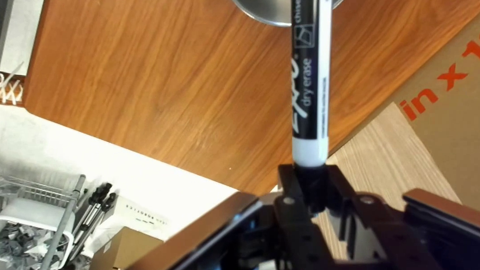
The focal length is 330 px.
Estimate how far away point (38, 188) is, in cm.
138.0
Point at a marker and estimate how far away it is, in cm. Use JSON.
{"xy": [306, 108], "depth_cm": 14.8}
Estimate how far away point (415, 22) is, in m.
0.319
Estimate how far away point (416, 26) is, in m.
0.322
